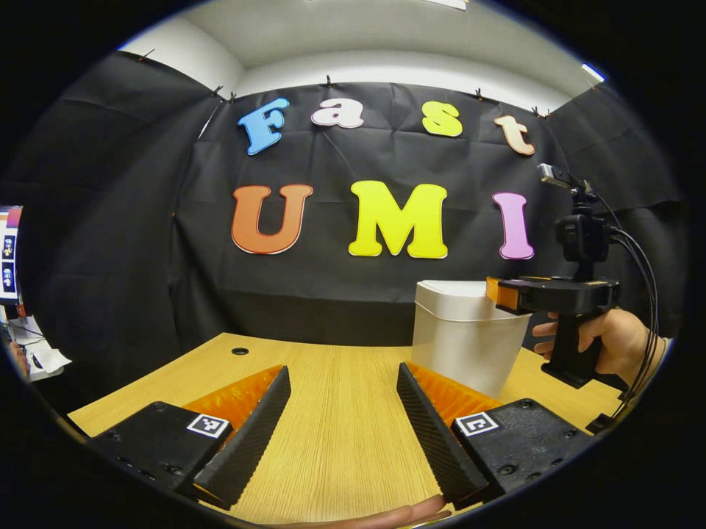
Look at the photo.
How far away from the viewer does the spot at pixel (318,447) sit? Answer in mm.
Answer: Depth: 244 millimetres.
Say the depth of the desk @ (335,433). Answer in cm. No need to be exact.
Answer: I'd say 28 centimetres.
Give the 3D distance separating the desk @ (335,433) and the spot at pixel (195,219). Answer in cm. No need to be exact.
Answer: It comes to 85 centimetres.
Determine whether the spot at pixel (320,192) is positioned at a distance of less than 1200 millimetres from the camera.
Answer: yes
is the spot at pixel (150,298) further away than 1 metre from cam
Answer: no
